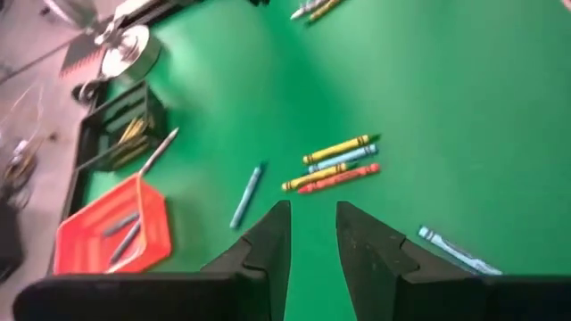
<question>Estimate how far from the lens the surface at <4, 222> is. [mm]</question>
<answer>2044 mm</answer>
<question>What's farther from the viewpoint: the surface at <386, 149> or the surface at <4, 196>?</question>
<answer>the surface at <4, 196></answer>
<question>Checking: how far is the surface at <467, 169> from my camera right now? [mm]</question>
<answer>268 mm</answer>
<question>Which is closest to the camera between the surface at <231, 209> and the surface at <401, 154>?</question>
<answer>the surface at <401, 154></answer>
<question>More than 140 mm between the camera and the surface at <322, 168>?</question>
<answer>yes</answer>
<question>Find the distance between the surface at <4, 222> and the surface at <401, 154>. [mm]</question>
<answer>2797 mm</answer>
